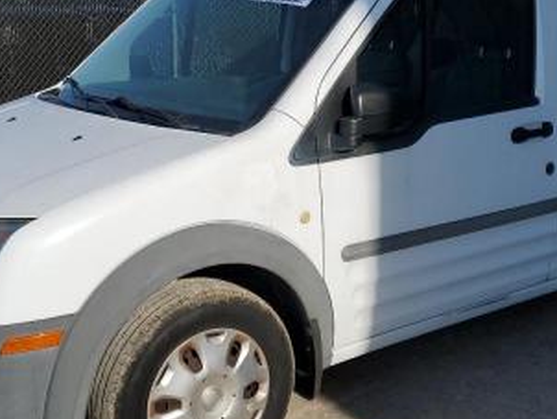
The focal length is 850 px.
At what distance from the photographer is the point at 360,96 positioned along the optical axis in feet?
9.26

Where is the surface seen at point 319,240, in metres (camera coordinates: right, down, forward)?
(0.14, 0.11, 2.92)

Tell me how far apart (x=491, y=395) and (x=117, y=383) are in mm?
1683

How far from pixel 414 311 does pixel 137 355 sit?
1.15m

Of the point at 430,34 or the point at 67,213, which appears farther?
the point at 430,34

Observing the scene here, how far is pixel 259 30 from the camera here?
3.27 metres

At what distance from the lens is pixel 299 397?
3561mm

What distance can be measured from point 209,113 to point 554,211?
5.06 feet

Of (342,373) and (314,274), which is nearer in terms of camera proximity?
(314,274)

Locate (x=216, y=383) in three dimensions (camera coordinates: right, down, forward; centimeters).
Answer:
(-20, 56, 281)

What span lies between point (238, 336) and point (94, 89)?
1.35 metres

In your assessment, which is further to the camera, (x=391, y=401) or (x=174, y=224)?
(x=391, y=401)

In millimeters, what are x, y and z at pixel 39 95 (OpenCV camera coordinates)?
(-1056, -509, 3795)

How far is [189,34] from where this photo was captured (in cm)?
356

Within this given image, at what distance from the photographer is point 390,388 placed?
3.62 metres

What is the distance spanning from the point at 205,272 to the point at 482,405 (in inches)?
54.8

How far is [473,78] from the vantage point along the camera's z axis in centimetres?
323

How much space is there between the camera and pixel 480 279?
3403 millimetres

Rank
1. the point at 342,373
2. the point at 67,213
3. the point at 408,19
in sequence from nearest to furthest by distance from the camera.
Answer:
the point at 67,213 → the point at 408,19 → the point at 342,373

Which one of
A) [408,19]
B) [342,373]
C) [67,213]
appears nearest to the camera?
[67,213]

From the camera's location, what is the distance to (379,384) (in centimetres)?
366

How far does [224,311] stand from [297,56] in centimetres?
93

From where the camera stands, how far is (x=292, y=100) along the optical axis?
2836mm
